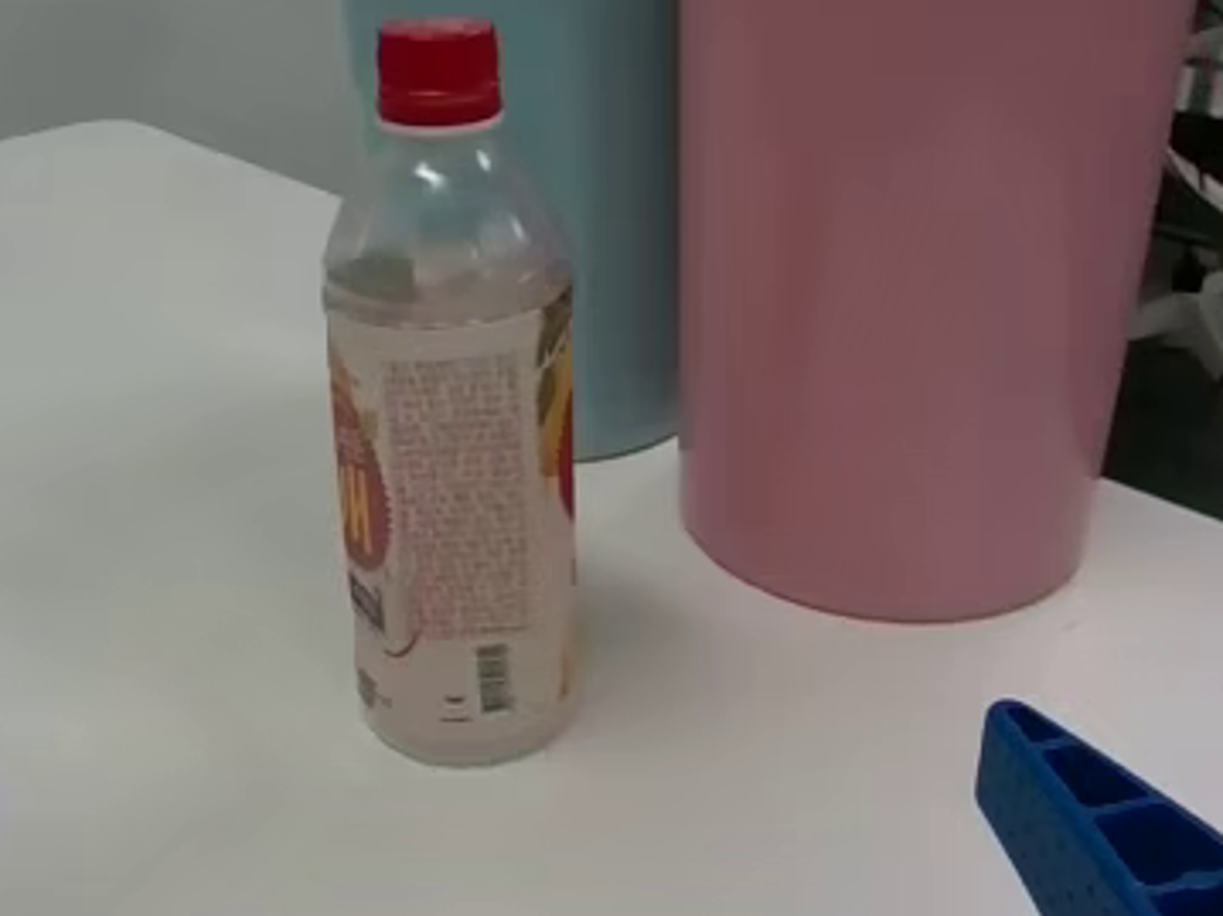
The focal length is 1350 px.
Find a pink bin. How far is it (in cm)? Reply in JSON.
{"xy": [918, 188], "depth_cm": 38.1}
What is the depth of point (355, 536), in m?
0.381
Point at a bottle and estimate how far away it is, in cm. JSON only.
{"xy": [447, 311], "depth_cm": 33.3}
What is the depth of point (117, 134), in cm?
105.0
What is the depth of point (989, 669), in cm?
42.4
